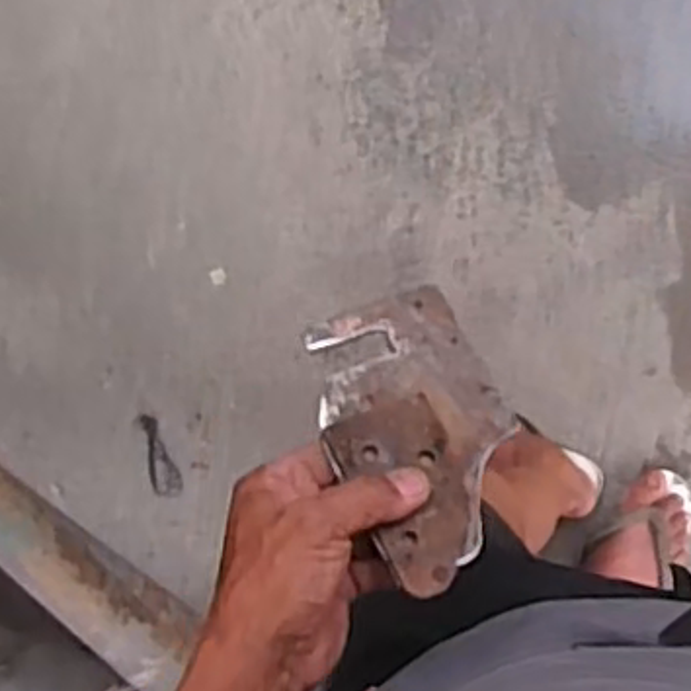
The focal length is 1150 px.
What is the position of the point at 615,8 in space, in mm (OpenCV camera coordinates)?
(326, -404, 1408)

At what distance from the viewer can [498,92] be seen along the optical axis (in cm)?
143.6

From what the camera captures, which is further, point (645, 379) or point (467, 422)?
point (645, 379)

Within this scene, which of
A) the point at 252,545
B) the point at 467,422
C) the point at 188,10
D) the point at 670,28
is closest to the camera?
the point at 252,545

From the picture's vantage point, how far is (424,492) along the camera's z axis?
0.538 metres

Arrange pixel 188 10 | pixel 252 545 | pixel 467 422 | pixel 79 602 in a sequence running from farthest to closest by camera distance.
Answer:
pixel 188 10, pixel 79 602, pixel 467 422, pixel 252 545

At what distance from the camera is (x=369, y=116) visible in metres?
1.474

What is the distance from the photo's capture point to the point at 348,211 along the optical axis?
148.2cm

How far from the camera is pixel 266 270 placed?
1.520 m

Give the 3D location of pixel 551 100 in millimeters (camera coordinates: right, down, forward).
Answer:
(252, -299, 1425)

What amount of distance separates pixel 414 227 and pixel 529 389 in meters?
0.248

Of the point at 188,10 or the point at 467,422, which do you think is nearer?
the point at 467,422

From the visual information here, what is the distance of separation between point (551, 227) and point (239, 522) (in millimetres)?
976

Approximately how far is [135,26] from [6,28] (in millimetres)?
175

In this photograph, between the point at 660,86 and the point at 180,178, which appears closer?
the point at 660,86

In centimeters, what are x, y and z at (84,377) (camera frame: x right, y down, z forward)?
(-35.2, 4.5, 158.4)

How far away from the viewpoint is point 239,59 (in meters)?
1.529

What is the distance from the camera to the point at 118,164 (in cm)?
155.4

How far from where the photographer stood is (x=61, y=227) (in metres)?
1.565

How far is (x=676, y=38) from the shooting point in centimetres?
138.9

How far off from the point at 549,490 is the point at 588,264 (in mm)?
318

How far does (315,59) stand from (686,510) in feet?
2.403

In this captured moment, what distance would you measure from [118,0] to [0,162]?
261 millimetres
